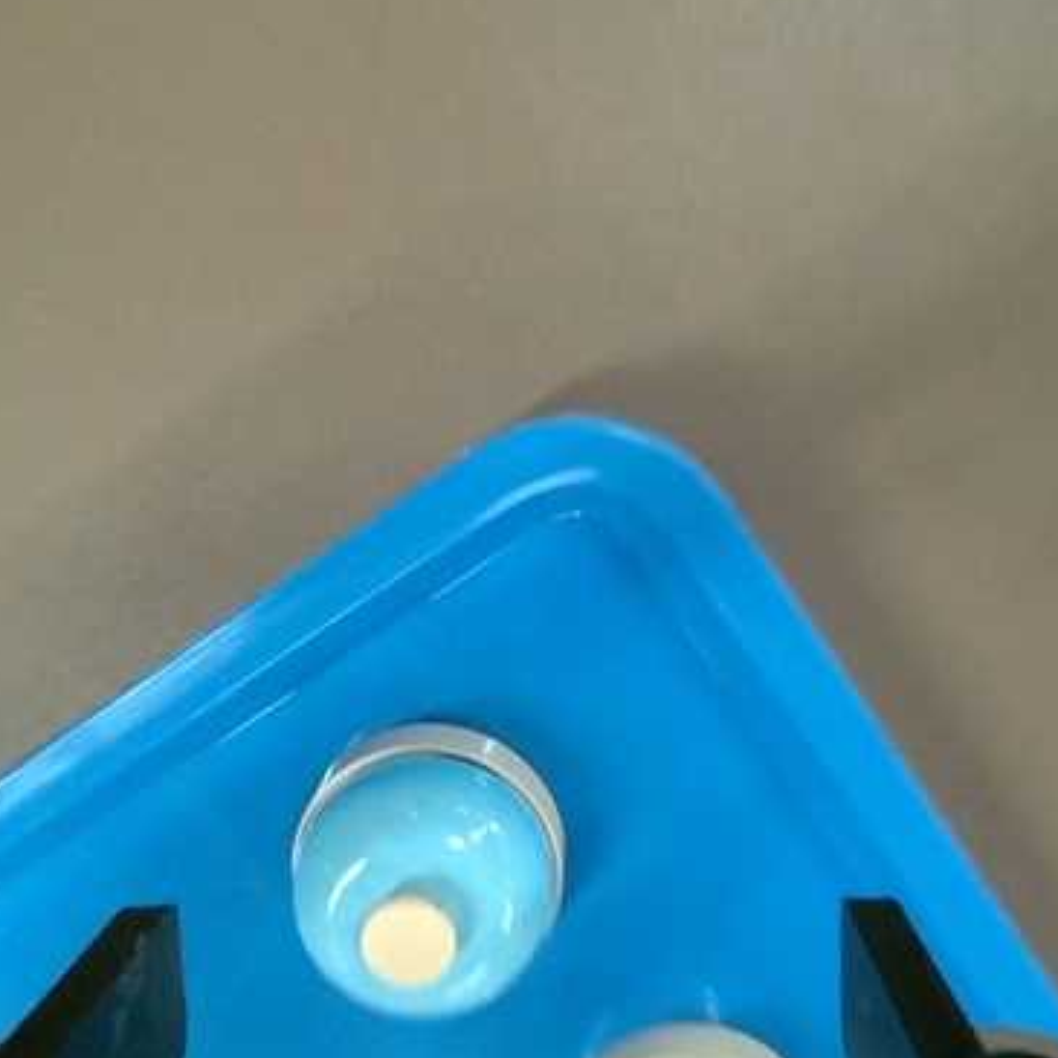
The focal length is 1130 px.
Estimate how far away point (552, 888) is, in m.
0.251
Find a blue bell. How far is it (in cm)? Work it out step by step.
Position in the image: (427, 865)
Opposite edges: (427, 723), (427, 1018)
Apparent size = 1018 - 723 = 295 px
Real size ~ 6.4 cm
Distance = focal length * real size / apparent size = 1130 * 6.4 / 295 = 24.5 cm
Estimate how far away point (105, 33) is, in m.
0.244
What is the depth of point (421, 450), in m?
0.260
